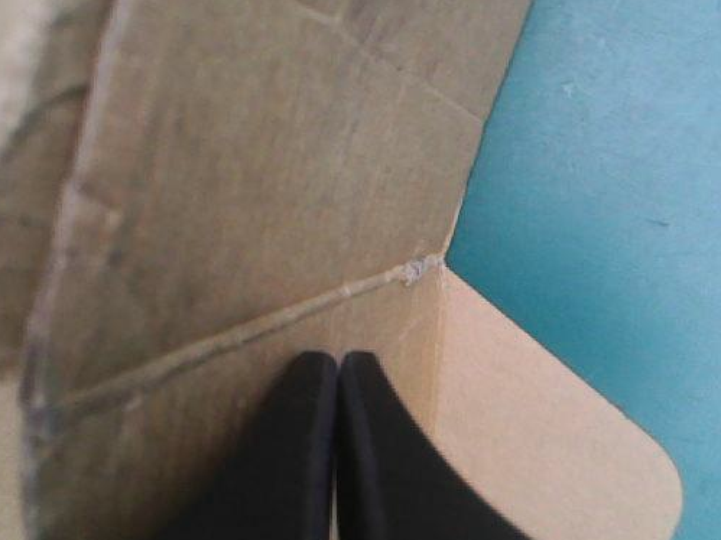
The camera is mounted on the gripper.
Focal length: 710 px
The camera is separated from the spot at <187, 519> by 0.07 metres.
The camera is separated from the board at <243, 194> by 0.09 metres.
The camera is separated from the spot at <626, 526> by 0.22 metres.
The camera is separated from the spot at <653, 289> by 0.21 metres.
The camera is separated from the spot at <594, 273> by 0.22 metres.
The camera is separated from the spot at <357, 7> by 0.11 metres.
